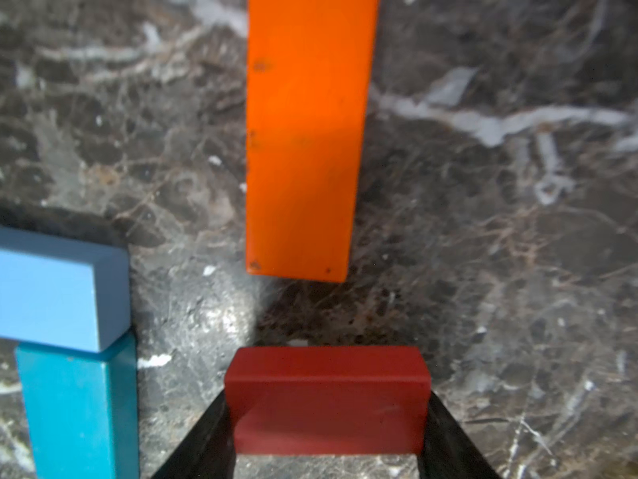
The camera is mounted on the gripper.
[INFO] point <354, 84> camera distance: 7 centimeters.
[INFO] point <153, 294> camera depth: 10 centimeters.
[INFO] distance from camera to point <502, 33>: 7 centimeters.
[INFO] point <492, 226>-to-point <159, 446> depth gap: 3 centimeters.
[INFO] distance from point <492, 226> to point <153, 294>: 12 centimeters.
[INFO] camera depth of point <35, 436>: 10 centimeters.
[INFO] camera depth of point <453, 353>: 10 centimeters.
